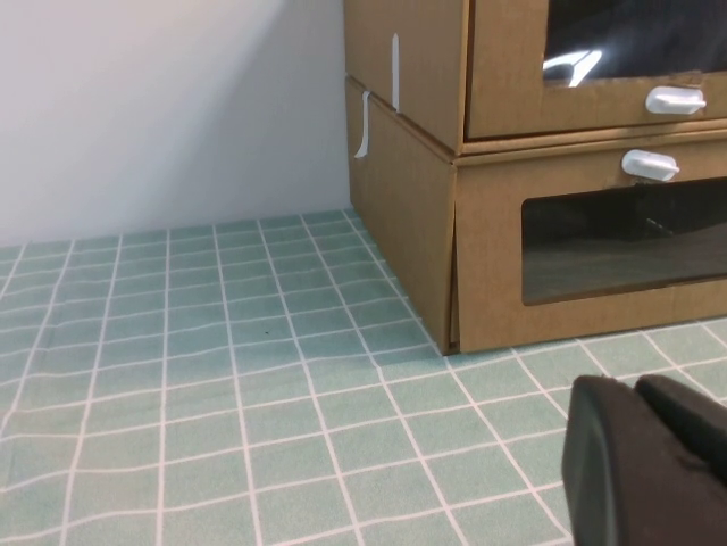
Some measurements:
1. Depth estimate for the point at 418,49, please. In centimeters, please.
45.2 cm
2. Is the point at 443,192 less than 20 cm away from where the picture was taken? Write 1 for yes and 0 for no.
0
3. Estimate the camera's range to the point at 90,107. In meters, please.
0.631 m
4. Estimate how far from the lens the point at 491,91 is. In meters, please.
0.393 m
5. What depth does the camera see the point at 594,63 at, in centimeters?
40.2 cm
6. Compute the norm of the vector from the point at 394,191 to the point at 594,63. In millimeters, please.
183 mm
